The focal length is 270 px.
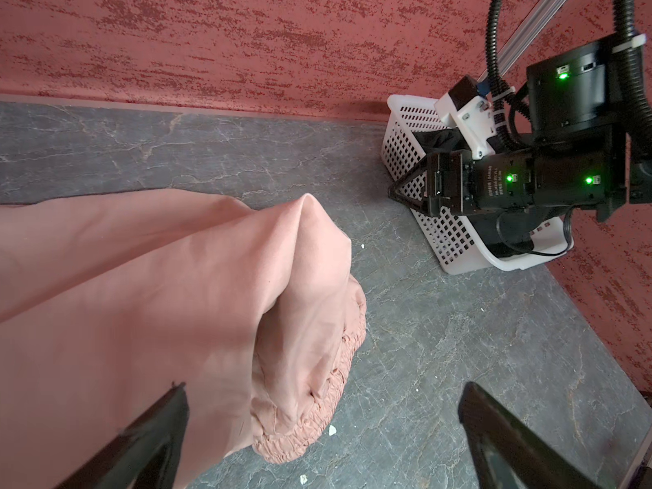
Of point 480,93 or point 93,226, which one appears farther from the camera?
point 480,93

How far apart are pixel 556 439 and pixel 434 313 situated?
23.1 centimetres

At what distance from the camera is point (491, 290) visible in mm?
510

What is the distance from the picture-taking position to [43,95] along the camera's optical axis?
1.257 ft

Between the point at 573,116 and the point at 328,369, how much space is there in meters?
0.276

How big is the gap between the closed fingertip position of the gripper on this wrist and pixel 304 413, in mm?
165

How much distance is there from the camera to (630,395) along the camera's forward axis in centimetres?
50.8

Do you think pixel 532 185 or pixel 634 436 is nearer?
pixel 532 185

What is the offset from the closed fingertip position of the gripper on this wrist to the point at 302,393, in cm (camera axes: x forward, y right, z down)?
(12.6, -1.8, 6.0)

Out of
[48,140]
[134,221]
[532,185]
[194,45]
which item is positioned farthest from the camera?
[194,45]

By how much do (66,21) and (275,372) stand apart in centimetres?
46.2

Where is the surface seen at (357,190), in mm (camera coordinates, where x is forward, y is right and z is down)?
(507, 58, -92)

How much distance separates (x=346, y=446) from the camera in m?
0.295

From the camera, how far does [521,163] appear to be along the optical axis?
10.66 inches

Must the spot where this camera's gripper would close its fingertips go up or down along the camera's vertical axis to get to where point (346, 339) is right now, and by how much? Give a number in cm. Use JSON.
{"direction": "down", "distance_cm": 4.8}

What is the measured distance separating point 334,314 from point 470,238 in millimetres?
302

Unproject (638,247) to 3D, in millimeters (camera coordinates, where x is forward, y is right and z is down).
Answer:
(547, 617, 5)

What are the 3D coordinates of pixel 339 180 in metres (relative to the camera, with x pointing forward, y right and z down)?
(0.502, 0.024, -0.109)

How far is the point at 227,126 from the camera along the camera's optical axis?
1.519 ft

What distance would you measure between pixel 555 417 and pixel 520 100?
1.424 ft

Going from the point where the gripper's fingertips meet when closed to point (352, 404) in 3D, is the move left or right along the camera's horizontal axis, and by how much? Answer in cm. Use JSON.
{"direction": "right", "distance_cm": 3.2}

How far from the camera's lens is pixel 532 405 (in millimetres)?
414

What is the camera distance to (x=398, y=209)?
1.722 feet

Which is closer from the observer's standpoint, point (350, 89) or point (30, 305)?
point (30, 305)

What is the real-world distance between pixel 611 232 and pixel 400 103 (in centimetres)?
51.4

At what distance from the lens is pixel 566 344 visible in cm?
51.2

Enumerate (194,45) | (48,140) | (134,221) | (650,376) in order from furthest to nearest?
(650,376) > (194,45) > (48,140) > (134,221)
